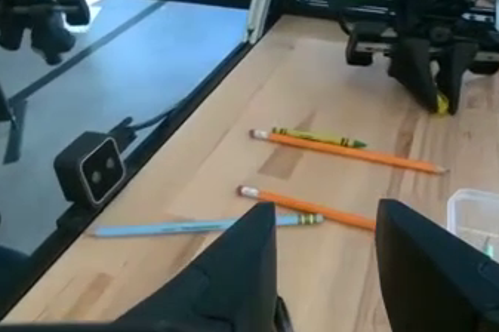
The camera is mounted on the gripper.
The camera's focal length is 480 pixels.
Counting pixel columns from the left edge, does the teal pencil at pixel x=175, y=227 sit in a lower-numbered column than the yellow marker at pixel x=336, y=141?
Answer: Yes
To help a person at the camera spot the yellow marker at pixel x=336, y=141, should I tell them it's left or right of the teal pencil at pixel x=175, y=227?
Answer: Right
